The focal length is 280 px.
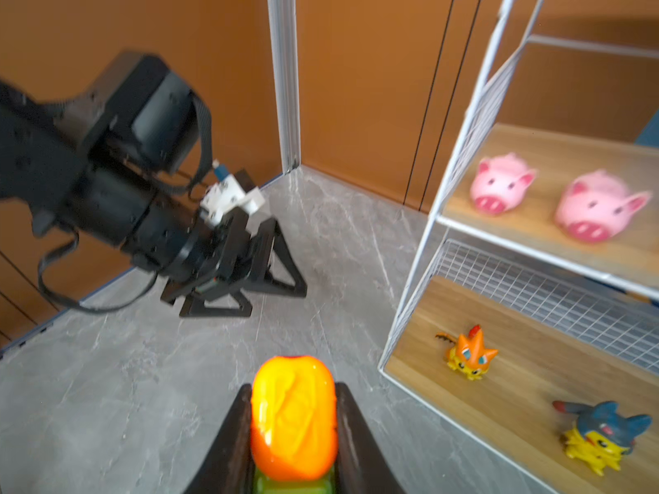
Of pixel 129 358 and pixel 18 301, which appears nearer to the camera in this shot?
pixel 129 358

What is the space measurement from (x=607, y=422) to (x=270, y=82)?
2.409ft

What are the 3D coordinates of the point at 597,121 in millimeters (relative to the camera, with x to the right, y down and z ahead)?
(365, -164, 431)

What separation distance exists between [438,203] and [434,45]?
40.4 cm

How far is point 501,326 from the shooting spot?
16.83 inches

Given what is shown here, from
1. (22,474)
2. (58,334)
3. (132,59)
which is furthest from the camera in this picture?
(58,334)

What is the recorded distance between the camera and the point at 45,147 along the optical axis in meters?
0.12

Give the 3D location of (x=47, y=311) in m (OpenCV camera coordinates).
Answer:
(-0.504, 0.108, 0.438)

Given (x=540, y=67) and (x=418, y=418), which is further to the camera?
(x=540, y=67)

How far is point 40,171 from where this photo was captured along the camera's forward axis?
12.6 cm

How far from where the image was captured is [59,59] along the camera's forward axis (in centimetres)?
32.6

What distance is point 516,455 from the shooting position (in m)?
0.32

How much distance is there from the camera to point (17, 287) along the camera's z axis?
0.39 metres

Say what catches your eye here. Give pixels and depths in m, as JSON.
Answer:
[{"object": "orange car", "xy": [293, 419], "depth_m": 0.072}]

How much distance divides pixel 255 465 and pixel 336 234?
51.1 centimetres

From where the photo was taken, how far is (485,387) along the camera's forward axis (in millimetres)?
367

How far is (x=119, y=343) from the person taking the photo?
38.4 centimetres

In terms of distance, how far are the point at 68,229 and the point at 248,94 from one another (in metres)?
0.53
